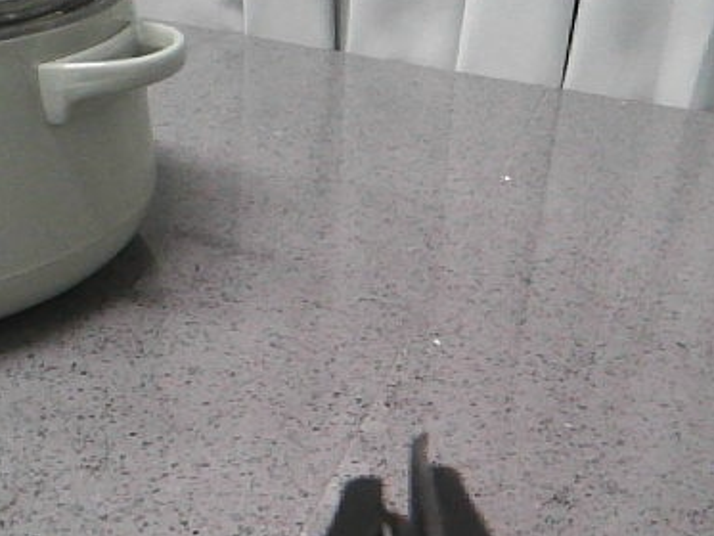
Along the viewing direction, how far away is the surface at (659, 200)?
around 59 centimetres
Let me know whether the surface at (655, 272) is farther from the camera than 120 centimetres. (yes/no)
no
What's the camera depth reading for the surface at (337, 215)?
around 55 centimetres
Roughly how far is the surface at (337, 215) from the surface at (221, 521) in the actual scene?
around 25 centimetres
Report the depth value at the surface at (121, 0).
around 41 centimetres
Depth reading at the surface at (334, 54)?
around 81 centimetres
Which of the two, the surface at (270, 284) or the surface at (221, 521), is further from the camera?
the surface at (270, 284)
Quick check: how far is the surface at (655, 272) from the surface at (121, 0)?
around 30 centimetres
